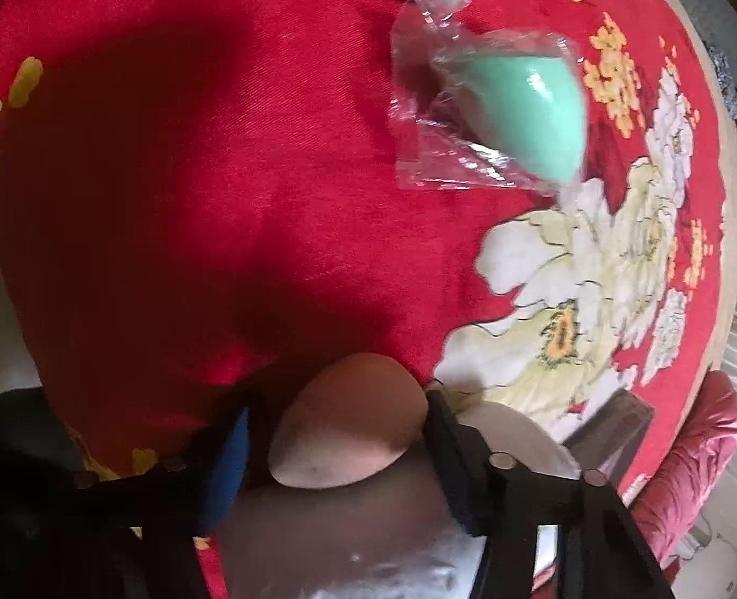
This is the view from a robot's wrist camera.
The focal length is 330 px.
What's the camera depth reading for the point at (557, 356)?
14.3 cm

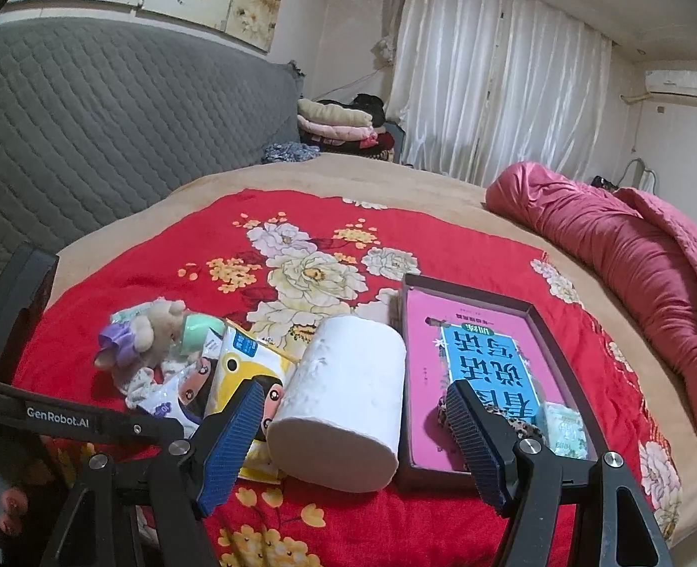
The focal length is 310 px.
What's the camera depth reading for the point at (363, 251)?
57.9 cm

